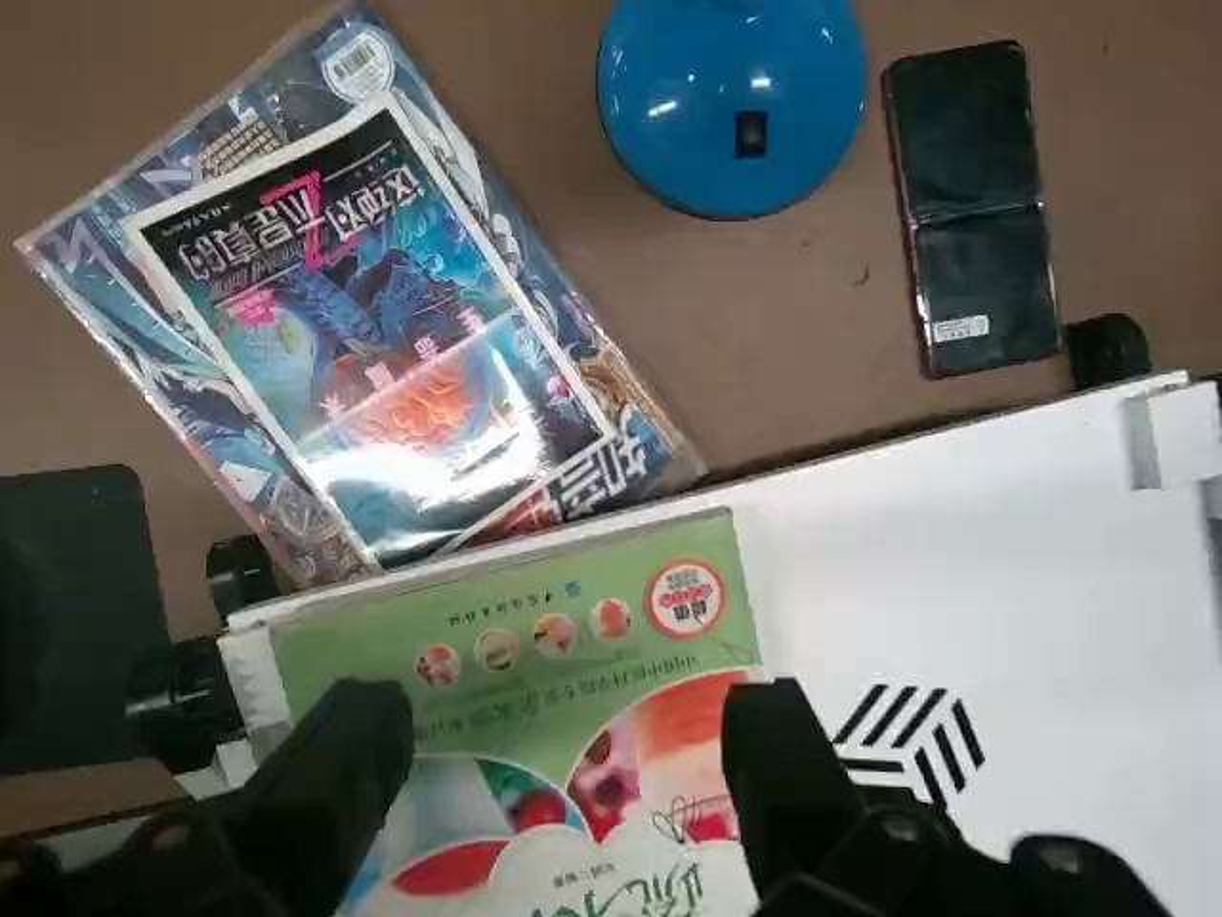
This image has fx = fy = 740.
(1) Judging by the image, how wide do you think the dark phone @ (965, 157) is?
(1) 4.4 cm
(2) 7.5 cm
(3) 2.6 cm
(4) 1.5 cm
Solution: 2
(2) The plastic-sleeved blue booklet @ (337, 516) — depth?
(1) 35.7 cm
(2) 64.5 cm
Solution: 1
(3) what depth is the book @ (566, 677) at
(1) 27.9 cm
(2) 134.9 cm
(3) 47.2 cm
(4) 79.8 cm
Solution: 1
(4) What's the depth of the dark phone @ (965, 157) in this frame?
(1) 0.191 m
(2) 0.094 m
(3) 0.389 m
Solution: 3
